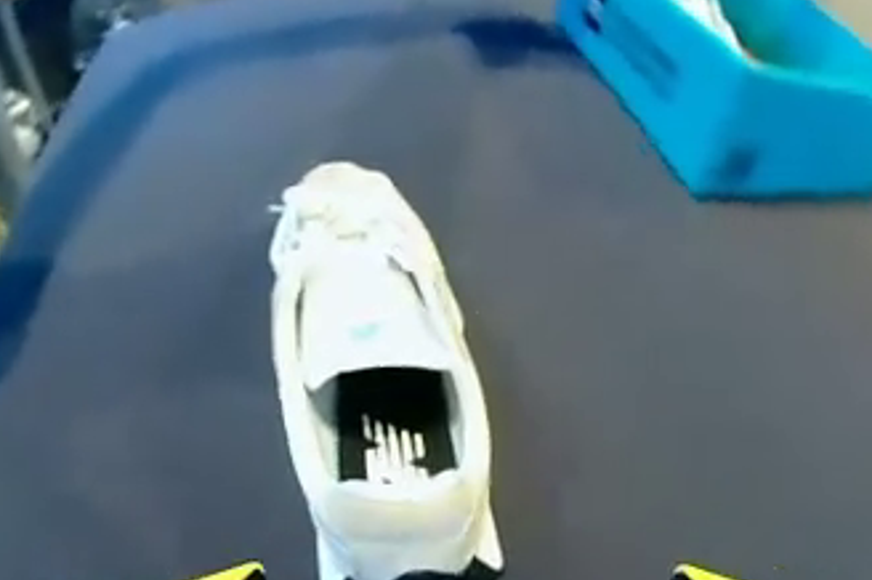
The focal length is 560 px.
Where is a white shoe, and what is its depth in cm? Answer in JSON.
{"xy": [384, 408], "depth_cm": 28.8}
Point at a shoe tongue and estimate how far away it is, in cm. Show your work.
Pixel: (365, 317)
Opposite edges: (302, 328), (423, 311)
Size in pixels = sqrt((423 - 302)^2 + (328 - 311)^2) = 122 px
Physical size: about 5.6 cm
Distance = focal length * physical size / size in pixels = 560 * 5.6 / 122 = 25.7 cm
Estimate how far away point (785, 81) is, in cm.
35.4
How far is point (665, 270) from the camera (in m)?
0.41
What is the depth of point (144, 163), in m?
0.45
